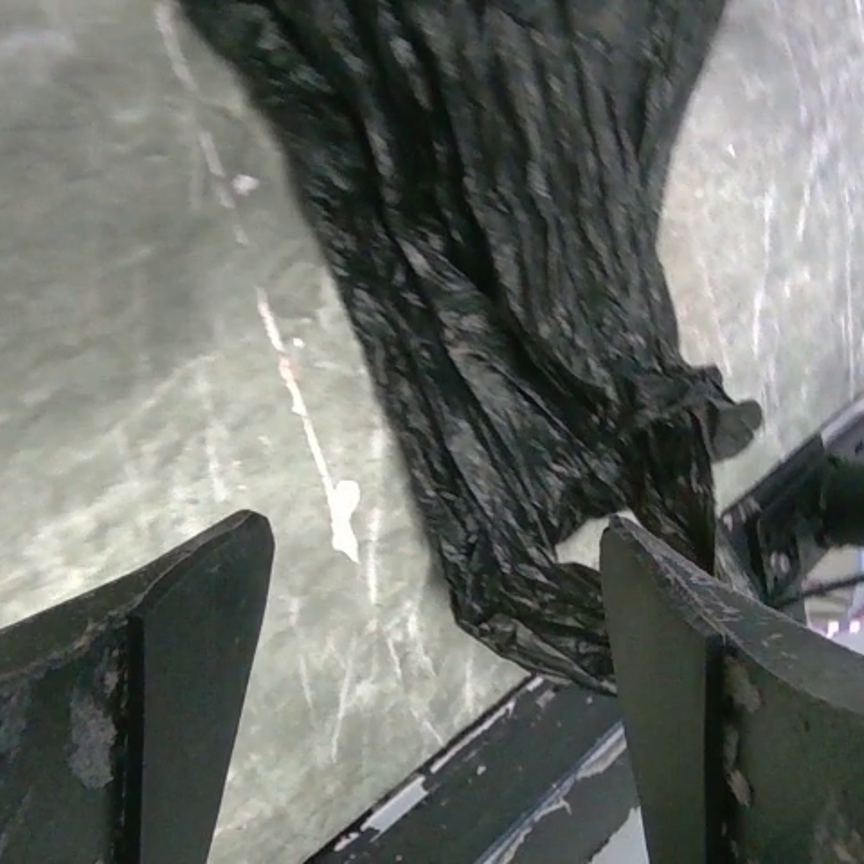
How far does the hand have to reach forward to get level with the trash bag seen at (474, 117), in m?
0.169 metres
